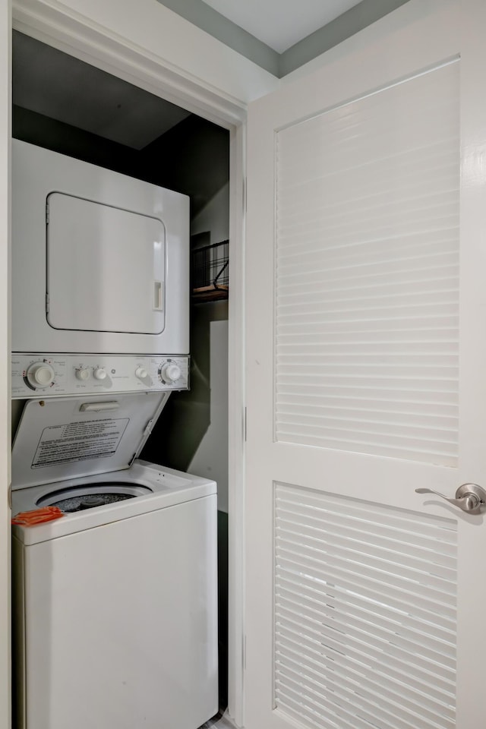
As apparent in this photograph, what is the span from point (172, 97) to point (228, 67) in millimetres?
231

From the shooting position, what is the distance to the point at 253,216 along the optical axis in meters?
1.60

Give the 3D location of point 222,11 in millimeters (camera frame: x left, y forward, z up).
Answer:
(74, 1585, 1258)

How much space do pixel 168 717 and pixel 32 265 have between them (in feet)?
5.27

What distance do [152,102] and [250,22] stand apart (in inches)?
22.4

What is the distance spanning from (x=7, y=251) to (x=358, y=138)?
3.36 ft

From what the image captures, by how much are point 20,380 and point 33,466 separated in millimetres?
472

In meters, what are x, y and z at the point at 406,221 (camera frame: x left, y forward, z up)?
(-0.45, 1.23, 0.39)

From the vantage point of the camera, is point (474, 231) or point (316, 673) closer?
point (474, 231)

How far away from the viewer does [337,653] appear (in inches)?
54.0

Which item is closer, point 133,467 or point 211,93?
point 211,93

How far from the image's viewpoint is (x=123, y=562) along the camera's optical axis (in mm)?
1422

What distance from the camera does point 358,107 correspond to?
1313 mm

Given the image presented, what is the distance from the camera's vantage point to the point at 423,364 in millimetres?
1193

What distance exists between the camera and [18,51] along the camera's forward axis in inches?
65.1

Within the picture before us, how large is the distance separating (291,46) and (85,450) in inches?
71.9

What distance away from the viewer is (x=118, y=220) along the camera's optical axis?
1627mm

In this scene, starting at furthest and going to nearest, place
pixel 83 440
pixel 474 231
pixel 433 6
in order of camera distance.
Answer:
pixel 83 440 > pixel 433 6 > pixel 474 231

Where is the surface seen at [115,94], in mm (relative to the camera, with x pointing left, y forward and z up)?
(552, 1933, 1171)

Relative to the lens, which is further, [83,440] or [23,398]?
[83,440]

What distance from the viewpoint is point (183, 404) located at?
214 centimetres

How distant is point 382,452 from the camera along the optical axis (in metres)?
1.28

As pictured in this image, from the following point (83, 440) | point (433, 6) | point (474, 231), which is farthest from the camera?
point (83, 440)
